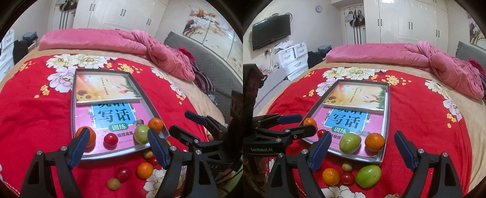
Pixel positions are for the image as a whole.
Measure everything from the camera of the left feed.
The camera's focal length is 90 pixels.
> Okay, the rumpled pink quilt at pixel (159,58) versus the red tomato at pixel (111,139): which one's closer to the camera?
red tomato
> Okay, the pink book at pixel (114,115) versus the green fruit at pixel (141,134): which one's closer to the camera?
green fruit
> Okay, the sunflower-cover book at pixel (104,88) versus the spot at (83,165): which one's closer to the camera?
spot at (83,165)
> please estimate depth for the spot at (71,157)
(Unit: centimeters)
6.4
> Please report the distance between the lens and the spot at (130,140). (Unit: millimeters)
207
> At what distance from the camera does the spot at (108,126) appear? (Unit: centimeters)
21.8
